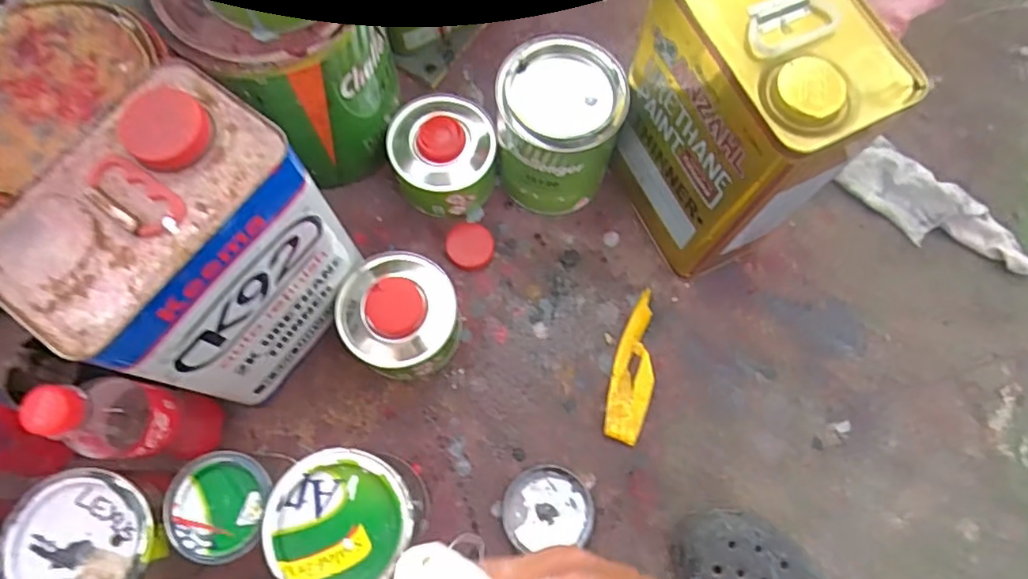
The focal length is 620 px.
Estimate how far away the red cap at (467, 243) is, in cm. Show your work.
Edge pixels: (444, 246), (495, 246)
True size parallel to the image plane ≈ 5.0 cm
Size in pixels = 495 − 444 = 51 px
Distance = focal length × true size ÷ size in pixels = 620 × 5.0 ÷ 51 = 60.8 cm
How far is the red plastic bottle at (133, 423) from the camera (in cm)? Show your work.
Edge pixels: (18, 418), (224, 418)
True size parallel to the image plane ≈ 15.3 cm
Size in pixels = 224 − 18 = 206 px
Distance = focal length × true size ÷ size in pixels = 620 × 15.3 ÷ 206 = 46.0 cm
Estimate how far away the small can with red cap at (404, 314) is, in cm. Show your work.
Edge pixels: (397, 250), (397, 379)
True size parallel to the image plane ≈ 11.4 cm
Size in pixels = 379 − 250 = 129 px
Distance = focal length × true size ÷ size in pixels = 620 × 11.4 ÷ 129 = 54.8 cm
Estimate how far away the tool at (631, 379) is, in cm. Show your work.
Edge pixels: (649, 288), (620, 443)
True size parallel to the image plane ≈ 14.5 cm
Size in pixels = √((649 − 620)² + (443 − 288)²) = 158 px
Distance = focal length × true size ÷ size in pixels = 620 × 14.5 ÷ 158 = 56.9 cm
